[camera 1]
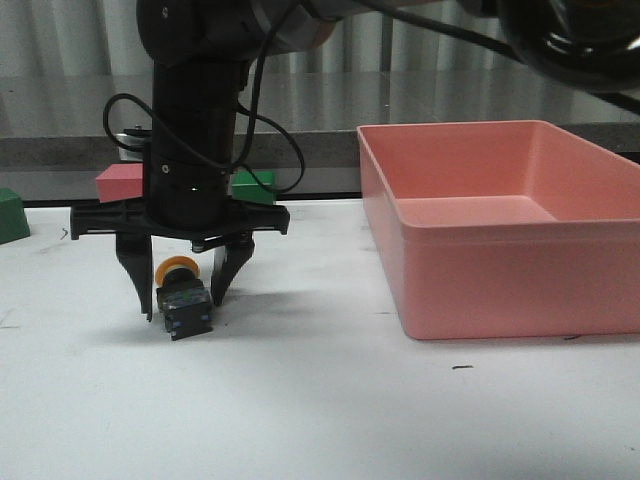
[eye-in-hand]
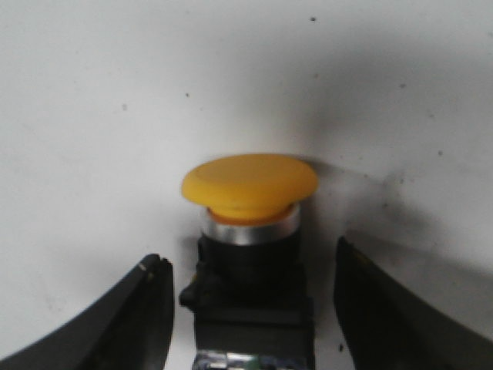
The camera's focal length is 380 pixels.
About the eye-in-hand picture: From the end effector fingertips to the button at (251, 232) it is 2 cm.
